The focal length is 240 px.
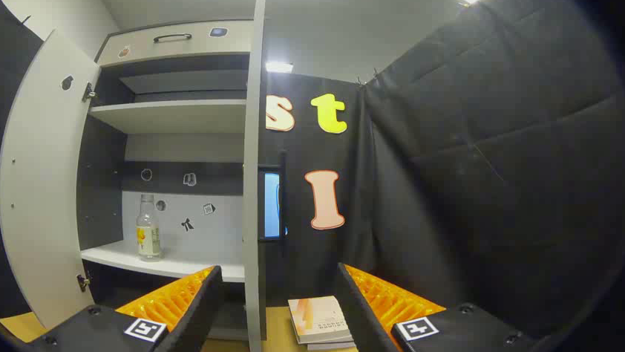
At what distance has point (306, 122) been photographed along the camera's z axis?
1.201 meters

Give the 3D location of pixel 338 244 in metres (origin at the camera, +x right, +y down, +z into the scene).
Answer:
(0.133, 0.380, 1.107)

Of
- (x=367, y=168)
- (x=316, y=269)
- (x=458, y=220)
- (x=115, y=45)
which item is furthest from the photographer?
(x=367, y=168)

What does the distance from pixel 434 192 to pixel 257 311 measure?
2.805ft

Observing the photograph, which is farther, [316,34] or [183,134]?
[316,34]

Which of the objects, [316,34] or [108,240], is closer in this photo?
[108,240]

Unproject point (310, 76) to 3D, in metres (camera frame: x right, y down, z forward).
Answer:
(0.005, -0.680, 1.315)

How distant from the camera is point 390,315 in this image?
88 mm

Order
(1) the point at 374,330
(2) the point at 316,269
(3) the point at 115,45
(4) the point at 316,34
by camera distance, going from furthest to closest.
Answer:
(4) the point at 316,34 → (2) the point at 316,269 → (3) the point at 115,45 → (1) the point at 374,330

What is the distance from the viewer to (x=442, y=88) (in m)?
0.811

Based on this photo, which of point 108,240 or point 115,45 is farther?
point 108,240

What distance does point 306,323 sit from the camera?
597mm

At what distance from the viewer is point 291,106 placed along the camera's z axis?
1195 mm

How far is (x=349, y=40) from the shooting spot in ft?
5.099

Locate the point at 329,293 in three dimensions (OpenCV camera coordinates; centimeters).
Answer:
(10.8, 66.7, 104.8)

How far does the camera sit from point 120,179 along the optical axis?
2.194ft

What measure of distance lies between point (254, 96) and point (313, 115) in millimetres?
997

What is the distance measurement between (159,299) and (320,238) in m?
1.024

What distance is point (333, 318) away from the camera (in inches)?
24.94

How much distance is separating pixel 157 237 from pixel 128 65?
1.977 feet

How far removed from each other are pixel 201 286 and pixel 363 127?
129.9cm

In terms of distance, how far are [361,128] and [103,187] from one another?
127.3 centimetres

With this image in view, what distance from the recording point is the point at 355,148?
4.145ft
